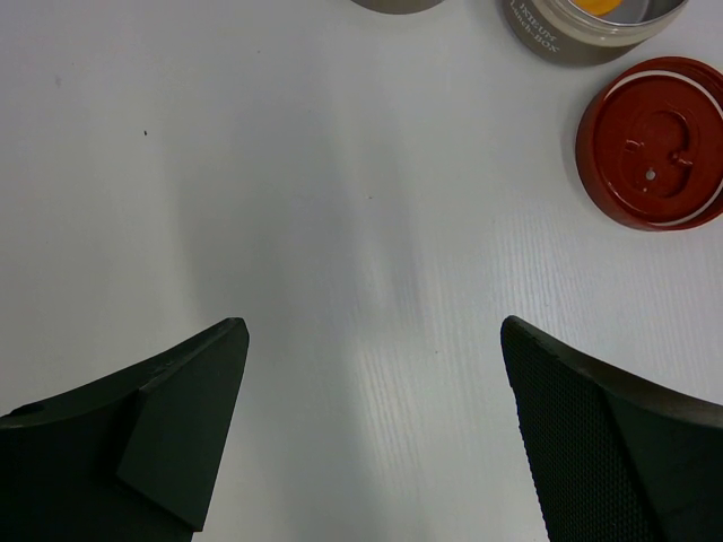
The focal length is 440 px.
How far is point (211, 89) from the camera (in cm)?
28.5
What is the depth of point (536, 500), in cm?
30.6
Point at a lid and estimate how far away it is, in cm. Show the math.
Pixel: (651, 130)
Endpoints: (649, 61), (649, 229)
Span in pixels = 229 - 61 = 168 px
True span ≈ 11.3 cm
Distance from the camera = focal length · true span / span in pixels = 440 · 11.3 / 168 = 29.6 cm
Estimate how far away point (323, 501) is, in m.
0.29
